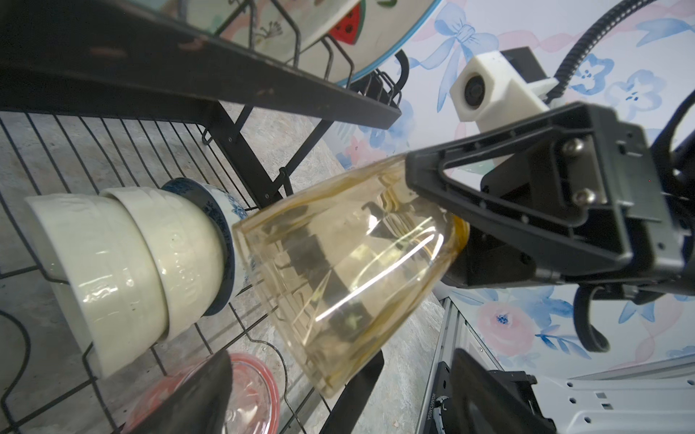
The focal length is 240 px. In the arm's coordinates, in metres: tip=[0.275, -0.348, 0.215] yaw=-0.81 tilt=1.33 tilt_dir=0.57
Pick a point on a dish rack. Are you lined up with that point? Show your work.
Dish rack: at (117, 80)
Where the gripper would land if lowered straight down: (244, 409)
Error right in the image ≈ -0.093 m
Error up in the image ≈ 0.032 m
Image right, in the arm's axes = (cos(yaw), sin(yaw)) = (cos(-0.81), sin(-0.81)) = (0.689, -0.724)
Image up, in the arm's axes = (-sin(yaw), cos(yaw)) = (0.724, 0.689)
Move = error right × image right + error up × image up = -0.093 × (0.689, -0.724) + 0.032 × (0.724, 0.689) = (-0.041, 0.089) m
New position = tip + move = (0.275, -0.348) + (-0.041, 0.089) = (0.234, -0.259) m
Distance to move = √((-0.041)² + 0.089²) = 0.098 m
Lined up (within 0.02 m)? 0.098 ≥ 0.02, so no
